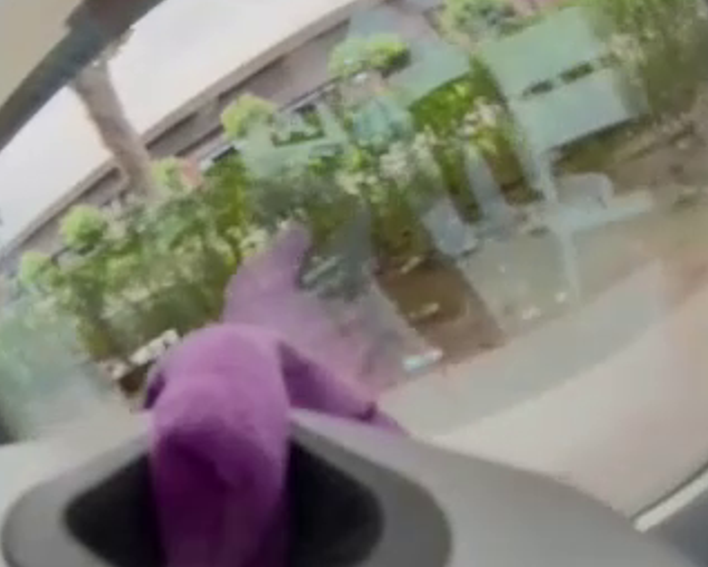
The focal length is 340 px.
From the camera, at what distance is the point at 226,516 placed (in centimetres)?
6.8

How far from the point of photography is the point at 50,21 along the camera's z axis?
250 mm

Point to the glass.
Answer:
(445,202)

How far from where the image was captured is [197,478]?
6.6cm

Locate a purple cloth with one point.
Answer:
(226, 445)

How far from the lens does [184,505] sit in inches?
2.55
